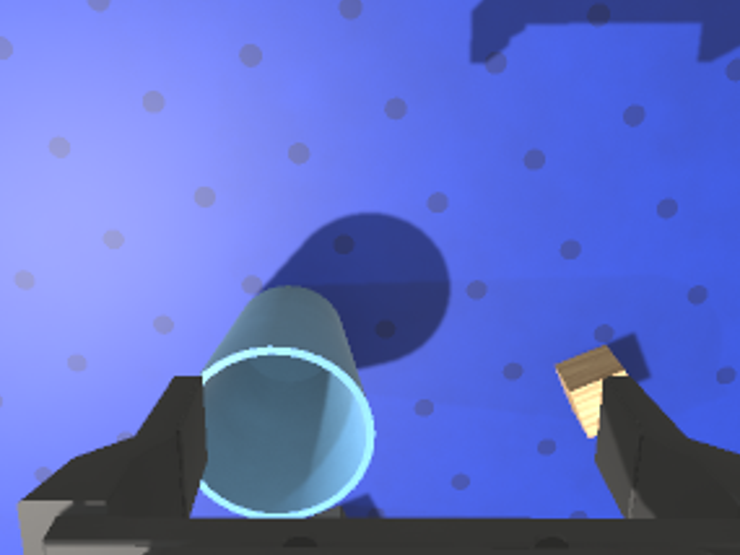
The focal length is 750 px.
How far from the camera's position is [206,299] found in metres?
0.353

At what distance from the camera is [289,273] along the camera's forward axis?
1.148 ft

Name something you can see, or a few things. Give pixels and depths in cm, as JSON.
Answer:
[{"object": "cup", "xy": [284, 408], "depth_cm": 34.8}, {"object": "cube", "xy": [588, 382], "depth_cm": 34.9}]

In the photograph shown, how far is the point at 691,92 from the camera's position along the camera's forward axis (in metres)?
0.327

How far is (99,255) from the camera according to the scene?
34.3cm

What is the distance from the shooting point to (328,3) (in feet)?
1.008
